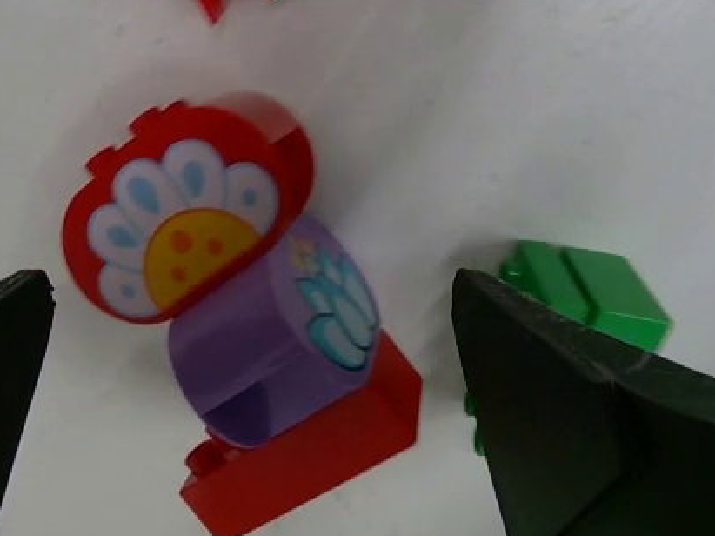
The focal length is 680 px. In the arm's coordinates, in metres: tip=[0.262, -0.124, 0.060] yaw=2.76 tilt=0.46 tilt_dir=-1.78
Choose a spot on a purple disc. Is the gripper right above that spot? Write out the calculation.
Purple disc: pixel (273, 336)
Going straight down, the gripper lands at: (248, 276)
Offset right in the picture ~ 0.007 m
Offset up in the picture ~ -0.009 m
Picture right, in the arm's axes = (cos(yaw), sin(yaw)) = (cos(2.76), sin(2.76)) = (-0.928, 0.372)
Picture up, in the arm's axes = (-sin(yaw), cos(yaw)) = (-0.372, -0.928)
Move = offset right * picture right + offset up * picture up = 0.007 * (-0.928, 0.372) + (-0.009) * (-0.372, -0.928) = (-0.003, 0.011) m
New position = tip + move = (0.262, -0.124) + (-0.003, 0.011) = (0.259, -0.113) m
Distance to move = sqrt((-0.003)**2 + 0.011**2) = 0.011 m
Lined up (within 0.02 m)? 0.011 < 0.02, so yes
